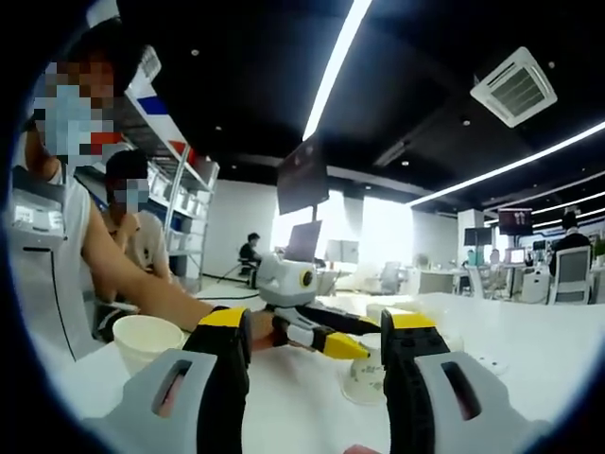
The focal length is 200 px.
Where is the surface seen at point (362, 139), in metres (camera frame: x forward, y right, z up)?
(3.356, 0.874, 1.446)

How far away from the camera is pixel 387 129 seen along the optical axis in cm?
292.0

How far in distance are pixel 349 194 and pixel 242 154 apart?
2978 millimetres

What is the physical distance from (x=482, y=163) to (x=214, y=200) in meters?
6.291

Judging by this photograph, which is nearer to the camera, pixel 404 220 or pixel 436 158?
pixel 436 158

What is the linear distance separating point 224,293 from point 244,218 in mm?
4319

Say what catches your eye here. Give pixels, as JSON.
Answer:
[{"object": "upright cup", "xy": [146, 336]}, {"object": "table", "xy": [529, 330]}]

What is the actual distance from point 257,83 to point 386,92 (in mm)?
1695

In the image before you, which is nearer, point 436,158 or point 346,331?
point 346,331

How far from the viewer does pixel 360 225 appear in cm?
523.5

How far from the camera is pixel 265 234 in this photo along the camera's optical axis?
4.735 meters

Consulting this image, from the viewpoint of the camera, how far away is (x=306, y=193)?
0.989m

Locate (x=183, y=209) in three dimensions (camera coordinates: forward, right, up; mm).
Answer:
(2326, -1784, 136)

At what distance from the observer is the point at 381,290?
3.265 metres

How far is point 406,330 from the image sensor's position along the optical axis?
0.070 metres

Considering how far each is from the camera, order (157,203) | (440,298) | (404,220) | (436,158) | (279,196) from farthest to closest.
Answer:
1. (404,220)
2. (436,158)
3. (157,203)
4. (279,196)
5. (440,298)

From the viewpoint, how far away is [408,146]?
127.17 inches

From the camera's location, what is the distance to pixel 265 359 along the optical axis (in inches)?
10.22
